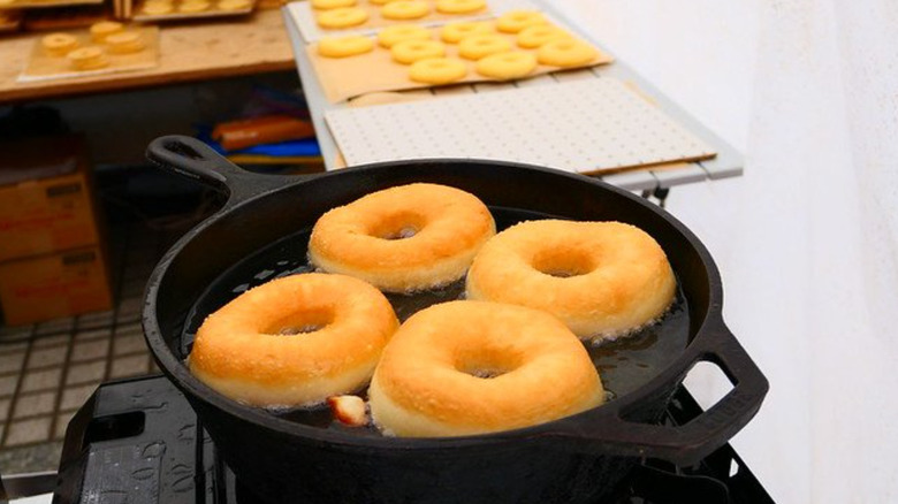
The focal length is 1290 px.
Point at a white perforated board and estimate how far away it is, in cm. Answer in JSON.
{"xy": [522, 130], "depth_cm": 112.3}
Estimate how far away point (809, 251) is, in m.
0.996
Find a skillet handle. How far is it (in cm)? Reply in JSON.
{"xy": [687, 433], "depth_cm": 53.1}
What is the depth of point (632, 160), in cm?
104.4
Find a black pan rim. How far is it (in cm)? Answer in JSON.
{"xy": [415, 444], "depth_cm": 52.8}
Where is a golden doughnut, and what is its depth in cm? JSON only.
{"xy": [479, 373], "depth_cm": 62.6}
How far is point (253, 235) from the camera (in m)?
0.734
